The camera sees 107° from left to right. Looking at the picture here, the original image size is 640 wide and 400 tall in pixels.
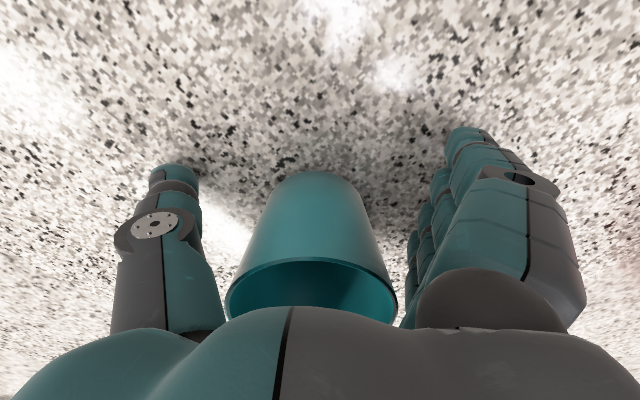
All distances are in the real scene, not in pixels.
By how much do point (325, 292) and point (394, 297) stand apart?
77 millimetres

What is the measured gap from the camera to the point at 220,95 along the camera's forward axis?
0.15 metres

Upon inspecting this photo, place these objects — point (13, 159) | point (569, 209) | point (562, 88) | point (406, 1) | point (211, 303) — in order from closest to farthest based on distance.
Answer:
point (211, 303)
point (406, 1)
point (562, 88)
point (13, 159)
point (569, 209)

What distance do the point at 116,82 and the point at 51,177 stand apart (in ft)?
0.34

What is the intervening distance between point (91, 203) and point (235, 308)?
0.17 m

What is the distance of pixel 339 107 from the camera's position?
154 millimetres

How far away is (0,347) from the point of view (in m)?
0.34

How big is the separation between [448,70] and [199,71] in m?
0.15

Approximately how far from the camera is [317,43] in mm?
135

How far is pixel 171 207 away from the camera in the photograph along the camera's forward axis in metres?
0.12

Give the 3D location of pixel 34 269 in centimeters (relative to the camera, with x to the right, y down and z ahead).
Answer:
(-28.8, 7.0, 24.3)

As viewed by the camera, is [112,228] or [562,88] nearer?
[562,88]

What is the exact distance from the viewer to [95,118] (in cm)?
15.8

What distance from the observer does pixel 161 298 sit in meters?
0.08

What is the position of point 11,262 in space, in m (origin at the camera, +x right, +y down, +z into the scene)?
(-0.304, 0.062, 0.237)

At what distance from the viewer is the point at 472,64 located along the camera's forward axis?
0.14 meters

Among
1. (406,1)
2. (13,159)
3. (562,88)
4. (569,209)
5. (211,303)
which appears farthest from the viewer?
(569,209)

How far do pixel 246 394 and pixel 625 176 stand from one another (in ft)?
0.94

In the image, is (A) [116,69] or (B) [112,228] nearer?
(A) [116,69]

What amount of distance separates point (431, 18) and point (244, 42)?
10.2 centimetres

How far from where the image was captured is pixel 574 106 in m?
0.15

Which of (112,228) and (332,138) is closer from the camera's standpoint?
(332,138)

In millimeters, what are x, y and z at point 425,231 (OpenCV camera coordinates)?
(70, 21, 160)
